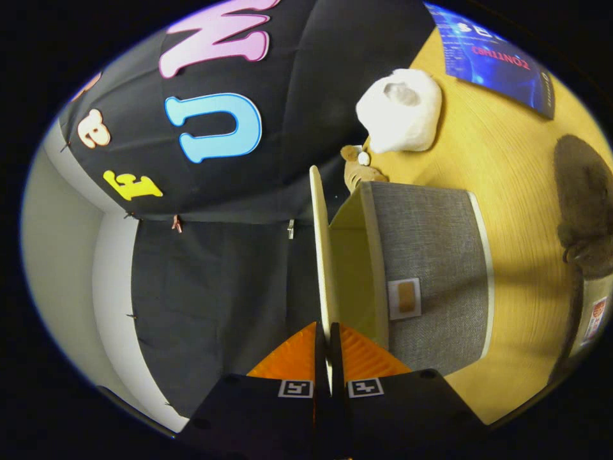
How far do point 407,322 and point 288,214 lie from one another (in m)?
0.986

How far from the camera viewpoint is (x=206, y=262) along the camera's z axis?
104.2 cm

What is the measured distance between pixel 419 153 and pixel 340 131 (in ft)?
1.127

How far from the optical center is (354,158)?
0.586 m

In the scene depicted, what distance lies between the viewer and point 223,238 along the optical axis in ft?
3.600

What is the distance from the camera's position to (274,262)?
1.056 meters

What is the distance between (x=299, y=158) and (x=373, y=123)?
0.484m

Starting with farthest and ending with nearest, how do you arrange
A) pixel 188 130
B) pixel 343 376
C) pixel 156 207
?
pixel 156 207 → pixel 188 130 → pixel 343 376

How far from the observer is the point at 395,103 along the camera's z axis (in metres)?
0.225

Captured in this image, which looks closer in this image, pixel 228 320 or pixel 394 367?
pixel 394 367

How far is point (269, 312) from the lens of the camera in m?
0.957

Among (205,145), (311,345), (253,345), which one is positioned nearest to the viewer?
(311,345)

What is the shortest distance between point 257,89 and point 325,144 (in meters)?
0.328

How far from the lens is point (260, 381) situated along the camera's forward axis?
0.061 meters

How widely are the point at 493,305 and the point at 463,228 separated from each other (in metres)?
0.125

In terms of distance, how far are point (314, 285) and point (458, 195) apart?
897 millimetres

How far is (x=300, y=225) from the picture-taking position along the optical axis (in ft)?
3.708

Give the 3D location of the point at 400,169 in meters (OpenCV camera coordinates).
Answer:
(0.208, -0.160, 0.424)

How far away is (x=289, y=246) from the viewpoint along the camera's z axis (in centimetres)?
108.7

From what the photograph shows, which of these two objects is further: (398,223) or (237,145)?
(237,145)

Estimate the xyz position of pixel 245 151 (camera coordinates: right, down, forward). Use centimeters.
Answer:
(-22.4, -32.1, 68.4)

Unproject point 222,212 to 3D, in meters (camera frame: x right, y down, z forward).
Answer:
(-0.469, -0.114, 1.100)

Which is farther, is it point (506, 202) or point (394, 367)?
point (506, 202)
